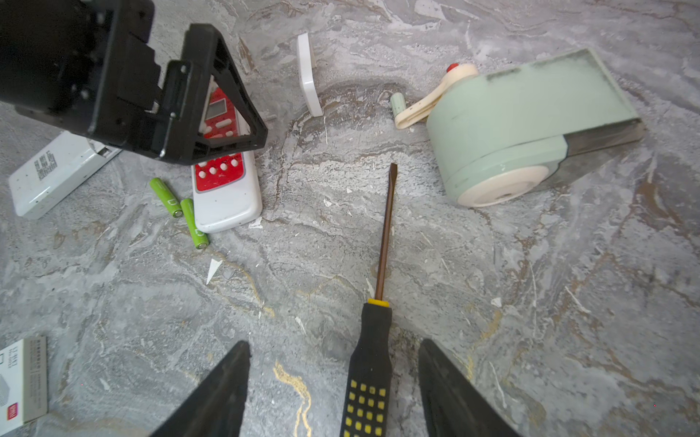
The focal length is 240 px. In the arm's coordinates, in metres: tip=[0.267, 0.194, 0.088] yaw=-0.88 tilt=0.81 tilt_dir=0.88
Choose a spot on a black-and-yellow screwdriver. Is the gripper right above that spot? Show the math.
Black-and-yellow screwdriver: pixel (365, 407)
Where the gripper would land: (352, 331)
Error right in the image: about 0.009 m
Error up in the image: about -0.033 m
Image right, in the arm's axes = (cos(yaw), sin(yaw)) = (cos(-0.88), sin(-0.88)) = (0.637, -0.771)
Image up, in the arm's axes = (-sin(yaw), cos(yaw)) = (0.771, 0.637)
Move = error right * image right + error up * image up = 0.009 * (0.637, -0.771) + (-0.033) * (0.771, 0.637) = (-0.020, -0.028) m
Target = tip + move = (0.267, 0.194) + (-0.020, -0.028) = (0.247, 0.166) m
Length of the move = sqrt((-0.020)^2 + (-0.028)^2) = 0.034 m
Lined up (within 0.02 m)? 0.034 >= 0.02, so no
